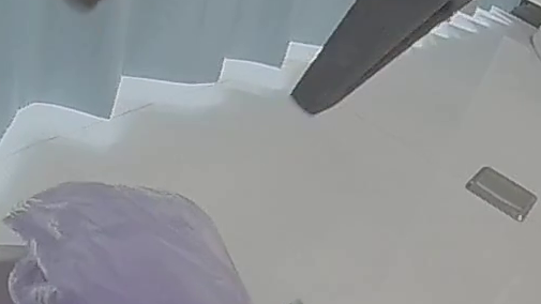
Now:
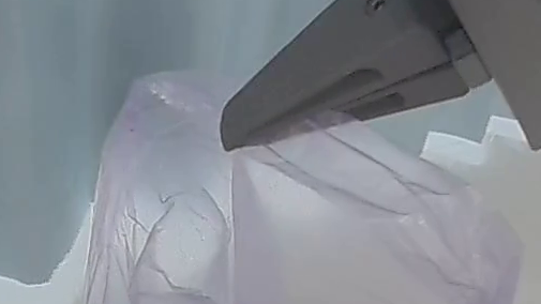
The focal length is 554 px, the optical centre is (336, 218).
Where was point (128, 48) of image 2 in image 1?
out of view
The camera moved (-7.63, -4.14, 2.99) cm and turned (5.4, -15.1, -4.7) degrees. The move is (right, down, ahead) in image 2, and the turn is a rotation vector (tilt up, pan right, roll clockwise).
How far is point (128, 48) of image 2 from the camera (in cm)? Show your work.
Match in image 1: out of view, so can't triangulate
Depth by eye ≈ 52.7 cm
